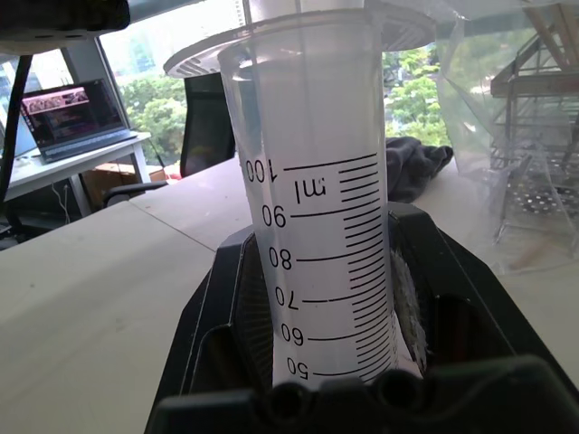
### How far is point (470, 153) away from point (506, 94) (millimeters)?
50 mm.

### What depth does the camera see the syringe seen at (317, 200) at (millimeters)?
75 mm.

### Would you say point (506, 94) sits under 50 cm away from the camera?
Yes.

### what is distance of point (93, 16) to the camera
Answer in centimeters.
12.3 cm.

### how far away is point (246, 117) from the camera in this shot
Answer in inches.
3.0 in.

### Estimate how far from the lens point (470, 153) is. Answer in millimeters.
280 mm.

